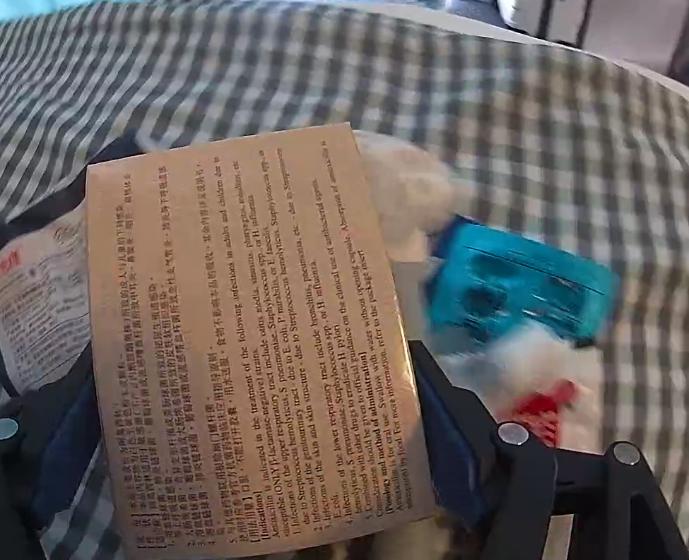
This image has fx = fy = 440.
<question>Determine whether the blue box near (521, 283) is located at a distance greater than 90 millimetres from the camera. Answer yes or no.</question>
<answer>yes</answer>
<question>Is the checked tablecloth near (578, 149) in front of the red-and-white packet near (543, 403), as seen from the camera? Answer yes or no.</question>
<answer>no</answer>
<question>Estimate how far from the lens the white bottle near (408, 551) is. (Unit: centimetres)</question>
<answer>roughly 14.1 centimetres</answer>
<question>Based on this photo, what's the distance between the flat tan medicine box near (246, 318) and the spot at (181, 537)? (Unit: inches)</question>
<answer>roughly 2.1 inches</answer>
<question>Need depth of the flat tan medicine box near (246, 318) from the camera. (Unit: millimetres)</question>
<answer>roughly 96 millimetres</answer>
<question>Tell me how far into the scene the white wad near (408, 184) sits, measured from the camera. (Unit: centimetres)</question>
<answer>roughly 16.1 centimetres</answer>
